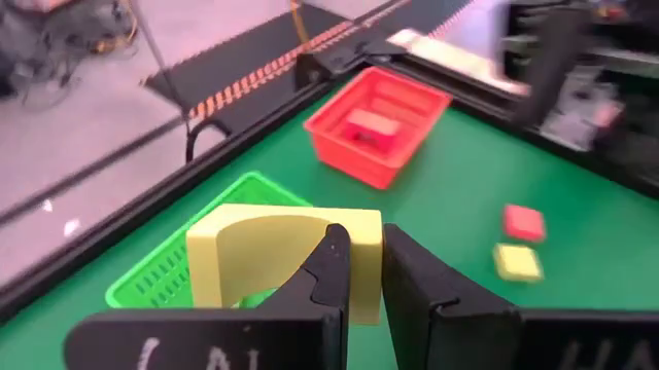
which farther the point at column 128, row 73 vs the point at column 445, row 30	The point at column 445, row 30.
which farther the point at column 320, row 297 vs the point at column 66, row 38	The point at column 66, row 38.
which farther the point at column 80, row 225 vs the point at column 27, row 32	The point at column 27, row 32.
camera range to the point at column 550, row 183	38 cm.
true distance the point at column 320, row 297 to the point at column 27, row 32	309 cm.
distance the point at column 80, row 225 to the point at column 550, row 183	157 cm.
